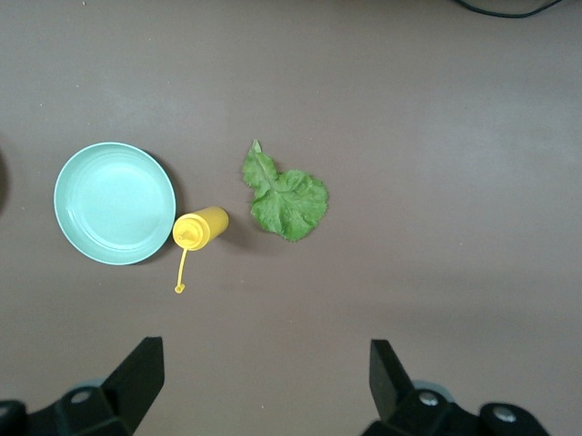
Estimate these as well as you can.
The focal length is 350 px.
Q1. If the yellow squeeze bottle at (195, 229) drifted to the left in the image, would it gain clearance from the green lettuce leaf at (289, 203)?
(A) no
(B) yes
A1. B

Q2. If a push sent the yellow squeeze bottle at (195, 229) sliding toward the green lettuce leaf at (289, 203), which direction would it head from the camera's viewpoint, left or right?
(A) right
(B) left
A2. A

